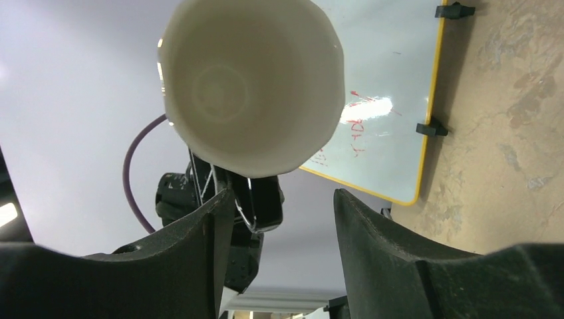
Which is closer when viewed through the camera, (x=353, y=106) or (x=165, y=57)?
(x=165, y=57)

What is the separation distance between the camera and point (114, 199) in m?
0.712

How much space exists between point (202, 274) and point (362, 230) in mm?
54

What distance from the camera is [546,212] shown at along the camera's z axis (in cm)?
24.4

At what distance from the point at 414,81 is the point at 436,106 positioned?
6.4 centimetres

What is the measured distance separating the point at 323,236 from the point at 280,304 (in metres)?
0.232

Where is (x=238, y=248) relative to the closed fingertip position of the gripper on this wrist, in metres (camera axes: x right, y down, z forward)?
(-0.055, 0.082, 0.181)

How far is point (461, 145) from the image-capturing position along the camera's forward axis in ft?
1.215

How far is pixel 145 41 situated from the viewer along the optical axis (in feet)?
1.835

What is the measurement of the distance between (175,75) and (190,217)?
0.059m

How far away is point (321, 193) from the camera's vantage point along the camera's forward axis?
2.217 ft

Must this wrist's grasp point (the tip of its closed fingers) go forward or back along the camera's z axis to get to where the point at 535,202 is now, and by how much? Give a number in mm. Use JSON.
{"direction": "forward", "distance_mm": 104}

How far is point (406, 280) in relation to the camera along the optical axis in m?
0.061

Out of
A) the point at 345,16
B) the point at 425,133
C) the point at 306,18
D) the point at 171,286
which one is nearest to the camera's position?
the point at 171,286

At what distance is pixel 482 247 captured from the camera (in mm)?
325

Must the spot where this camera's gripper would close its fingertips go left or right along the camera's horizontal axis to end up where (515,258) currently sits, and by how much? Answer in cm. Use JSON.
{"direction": "right", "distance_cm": 3.1}

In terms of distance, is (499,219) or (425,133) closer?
(499,219)

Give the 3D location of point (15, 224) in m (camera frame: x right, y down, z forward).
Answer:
(-1.799, 0.402, 1.890)

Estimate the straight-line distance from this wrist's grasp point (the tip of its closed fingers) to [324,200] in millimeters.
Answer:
545

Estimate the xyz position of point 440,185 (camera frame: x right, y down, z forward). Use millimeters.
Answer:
(226, 32, 424)

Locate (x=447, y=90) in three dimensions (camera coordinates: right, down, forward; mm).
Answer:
(226, -104, 405)

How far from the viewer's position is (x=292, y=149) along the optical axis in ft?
0.435

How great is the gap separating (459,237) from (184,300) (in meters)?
0.393

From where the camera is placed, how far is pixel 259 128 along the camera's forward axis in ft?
0.494

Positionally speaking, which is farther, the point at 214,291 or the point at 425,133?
the point at 425,133

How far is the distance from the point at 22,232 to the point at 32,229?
5.513 ft

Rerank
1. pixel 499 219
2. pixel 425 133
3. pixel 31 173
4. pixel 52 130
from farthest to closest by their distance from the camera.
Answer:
pixel 31 173 > pixel 52 130 > pixel 425 133 > pixel 499 219
